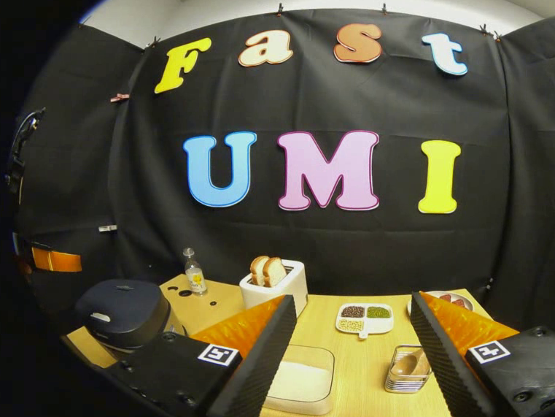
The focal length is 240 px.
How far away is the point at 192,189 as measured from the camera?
2.982ft

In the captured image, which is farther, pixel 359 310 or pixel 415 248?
pixel 415 248

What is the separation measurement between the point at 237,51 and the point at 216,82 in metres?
0.194

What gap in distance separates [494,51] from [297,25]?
3.426ft

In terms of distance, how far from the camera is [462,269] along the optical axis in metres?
0.712

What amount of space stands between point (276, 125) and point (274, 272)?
574 millimetres

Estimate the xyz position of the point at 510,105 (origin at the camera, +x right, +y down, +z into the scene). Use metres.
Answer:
(1.010, -0.541, 0.557)

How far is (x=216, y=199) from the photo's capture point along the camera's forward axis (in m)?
0.903

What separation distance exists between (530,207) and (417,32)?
1.033 meters

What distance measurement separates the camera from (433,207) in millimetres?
719

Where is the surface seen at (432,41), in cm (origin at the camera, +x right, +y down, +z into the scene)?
(61.8, -86.7, 62.2)

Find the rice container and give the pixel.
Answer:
[300, 380]

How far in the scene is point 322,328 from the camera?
1.847 ft

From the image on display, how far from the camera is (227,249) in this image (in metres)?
0.923

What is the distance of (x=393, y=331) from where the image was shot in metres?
0.487

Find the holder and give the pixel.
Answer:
(405,371)

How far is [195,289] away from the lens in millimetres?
772

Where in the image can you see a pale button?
[101, 316]

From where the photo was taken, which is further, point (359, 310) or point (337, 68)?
point (337, 68)
